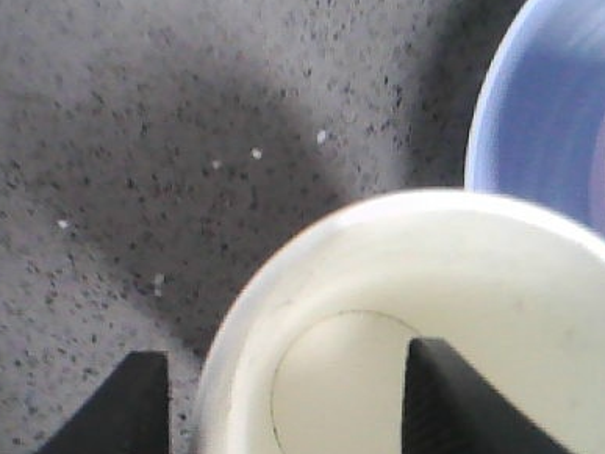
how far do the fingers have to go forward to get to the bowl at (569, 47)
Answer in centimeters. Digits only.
14.8
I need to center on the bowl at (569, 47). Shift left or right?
right
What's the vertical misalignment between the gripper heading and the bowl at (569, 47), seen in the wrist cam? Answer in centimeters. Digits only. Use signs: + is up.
+2.5
